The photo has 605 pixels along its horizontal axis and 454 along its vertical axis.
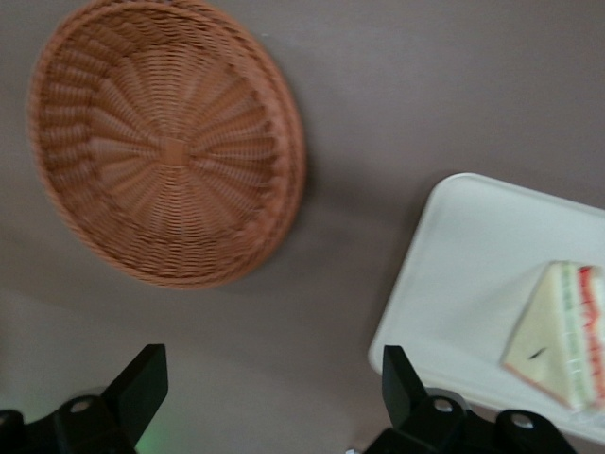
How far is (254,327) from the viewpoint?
0.48 meters

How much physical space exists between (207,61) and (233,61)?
0.100ft

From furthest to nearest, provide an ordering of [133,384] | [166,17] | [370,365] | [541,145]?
[370,365] > [541,145] > [166,17] > [133,384]

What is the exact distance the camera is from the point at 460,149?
14.72 inches

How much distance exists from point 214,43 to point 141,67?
93 millimetres

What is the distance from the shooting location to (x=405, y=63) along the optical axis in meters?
0.36

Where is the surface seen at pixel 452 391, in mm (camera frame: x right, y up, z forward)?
(188, -203, 466)

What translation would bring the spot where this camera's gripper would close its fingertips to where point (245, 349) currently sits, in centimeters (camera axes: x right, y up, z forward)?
(-6.8, -10.6, 33.0)

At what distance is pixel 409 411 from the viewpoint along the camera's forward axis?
111mm

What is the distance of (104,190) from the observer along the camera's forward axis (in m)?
0.43

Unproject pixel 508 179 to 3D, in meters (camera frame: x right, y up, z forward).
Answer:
(0.209, 0.054, 0.376)

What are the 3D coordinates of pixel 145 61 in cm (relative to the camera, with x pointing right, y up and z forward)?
(-16.7, 17.7, 38.0)

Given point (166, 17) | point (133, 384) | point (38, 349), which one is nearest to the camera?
point (133, 384)

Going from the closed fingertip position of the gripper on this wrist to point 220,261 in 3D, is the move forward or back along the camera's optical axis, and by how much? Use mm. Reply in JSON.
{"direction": "forward", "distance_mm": 246}

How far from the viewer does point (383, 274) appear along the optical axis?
0.43 m

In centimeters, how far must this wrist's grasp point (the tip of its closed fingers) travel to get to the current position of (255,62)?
25.6

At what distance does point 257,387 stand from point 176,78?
0.41m

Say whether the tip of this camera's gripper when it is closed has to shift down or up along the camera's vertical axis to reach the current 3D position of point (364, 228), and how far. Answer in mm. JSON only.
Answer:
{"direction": "up", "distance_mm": 56}

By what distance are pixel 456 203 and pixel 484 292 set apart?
112mm

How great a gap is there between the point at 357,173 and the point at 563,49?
21.7 centimetres

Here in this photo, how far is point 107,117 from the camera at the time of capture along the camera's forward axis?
0.41 meters

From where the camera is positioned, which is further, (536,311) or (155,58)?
(536,311)

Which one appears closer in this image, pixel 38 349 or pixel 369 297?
pixel 369 297

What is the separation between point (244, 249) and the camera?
40.0 centimetres

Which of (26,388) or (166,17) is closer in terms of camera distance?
(166,17)

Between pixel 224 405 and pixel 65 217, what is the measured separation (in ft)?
1.09

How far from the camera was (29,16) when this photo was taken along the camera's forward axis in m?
0.39
